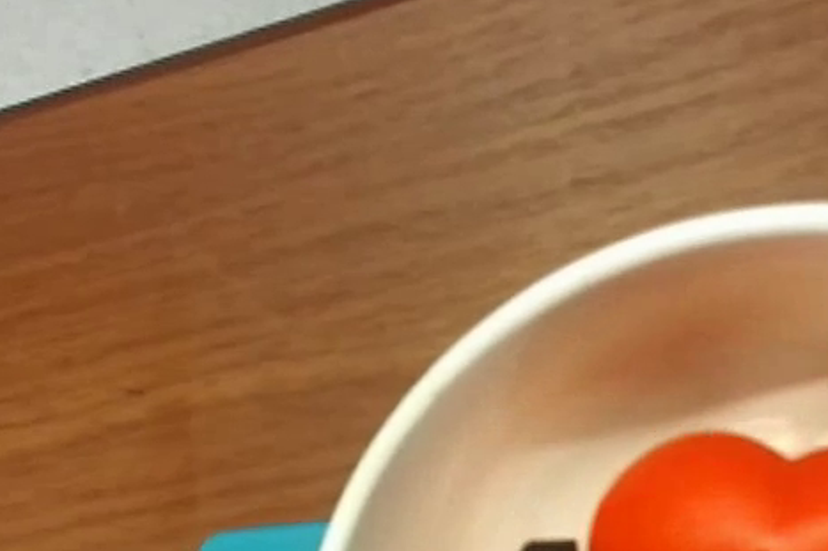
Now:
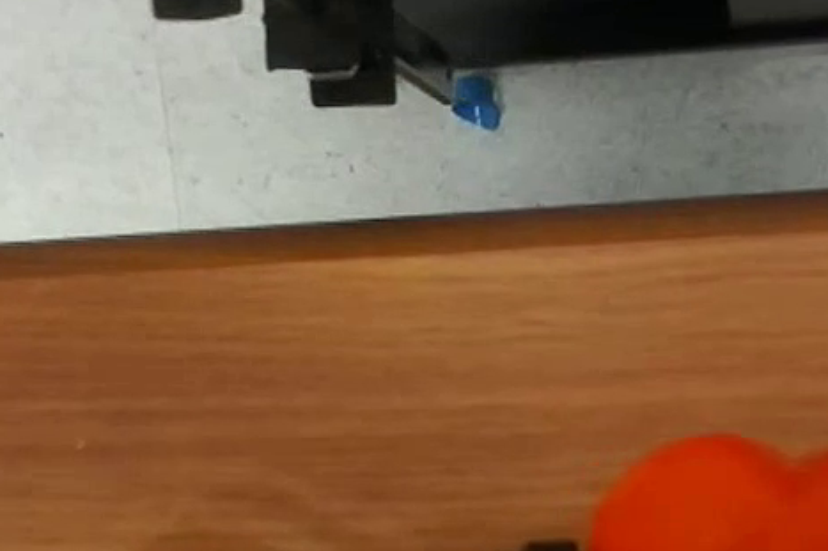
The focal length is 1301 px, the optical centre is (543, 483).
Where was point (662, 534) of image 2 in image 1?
moved
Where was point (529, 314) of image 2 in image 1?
out of view
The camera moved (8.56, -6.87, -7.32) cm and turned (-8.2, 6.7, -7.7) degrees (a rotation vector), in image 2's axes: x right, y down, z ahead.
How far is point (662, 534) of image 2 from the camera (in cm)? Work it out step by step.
In image 1: it moved, so can't triangulate
Estimated depth ≈ 15.9 cm
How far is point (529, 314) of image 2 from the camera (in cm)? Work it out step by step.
In image 1: out of view, so can't triangulate
Estimated depth ≈ 26.9 cm
